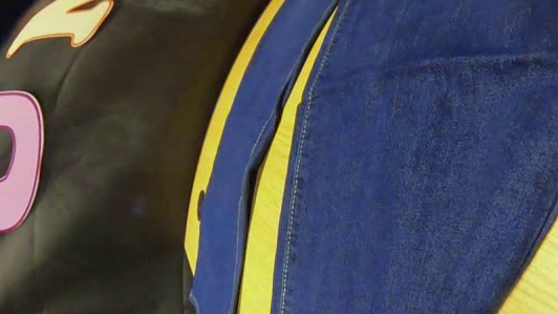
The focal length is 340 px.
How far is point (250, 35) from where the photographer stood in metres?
0.650

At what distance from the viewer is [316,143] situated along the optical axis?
0.718 ft

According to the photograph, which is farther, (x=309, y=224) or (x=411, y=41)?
(x=309, y=224)

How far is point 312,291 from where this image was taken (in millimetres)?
184

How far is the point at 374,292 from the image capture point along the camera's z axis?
137 mm

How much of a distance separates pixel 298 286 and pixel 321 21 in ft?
0.901

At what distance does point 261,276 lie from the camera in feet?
0.903

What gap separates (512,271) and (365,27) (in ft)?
0.644

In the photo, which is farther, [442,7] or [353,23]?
[353,23]

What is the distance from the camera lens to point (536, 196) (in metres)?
0.082

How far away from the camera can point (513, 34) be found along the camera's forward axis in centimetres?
10.7

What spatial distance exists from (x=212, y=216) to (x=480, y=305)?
0.384m

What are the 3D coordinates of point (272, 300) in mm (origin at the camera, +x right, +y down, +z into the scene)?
(-11, 114, 227)

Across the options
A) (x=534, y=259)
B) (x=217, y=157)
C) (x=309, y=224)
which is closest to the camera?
(x=534, y=259)

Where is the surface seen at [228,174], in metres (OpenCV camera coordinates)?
(-0.062, 0.021, 0.407)

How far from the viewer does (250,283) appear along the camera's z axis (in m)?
0.298

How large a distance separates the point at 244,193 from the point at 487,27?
0.868ft
